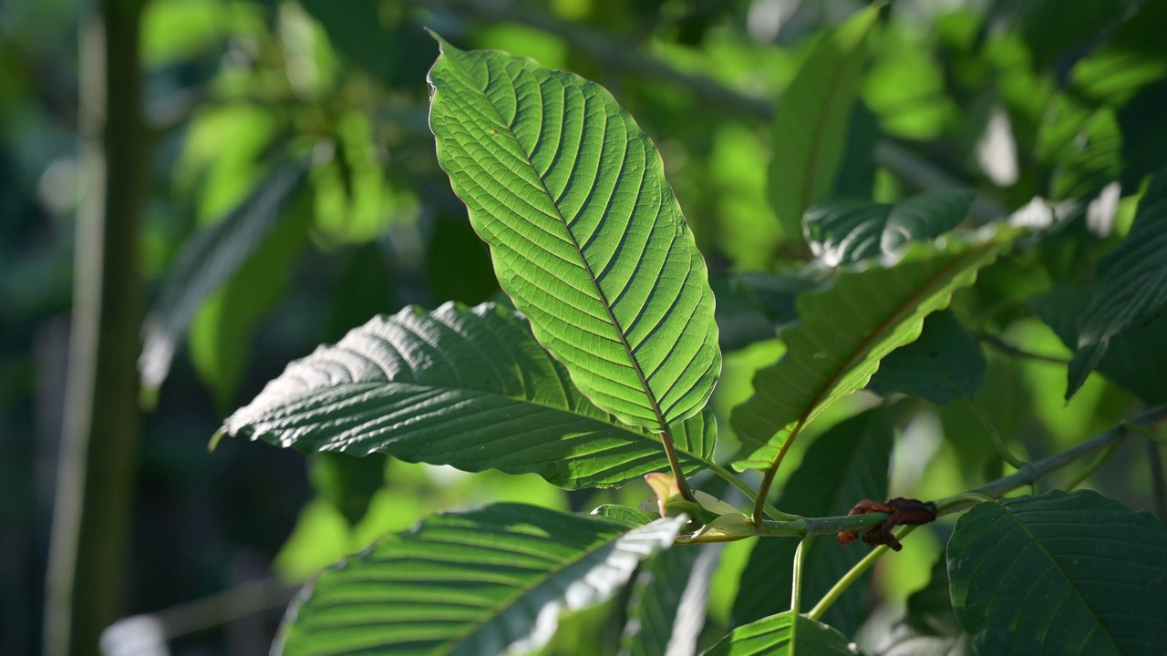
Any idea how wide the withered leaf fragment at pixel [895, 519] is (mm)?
about 13 mm
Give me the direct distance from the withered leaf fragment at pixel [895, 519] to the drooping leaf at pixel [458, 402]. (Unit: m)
about 0.127 m
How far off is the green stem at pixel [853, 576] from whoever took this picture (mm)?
about 405 mm
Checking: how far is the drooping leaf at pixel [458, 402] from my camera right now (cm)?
about 39.0 cm
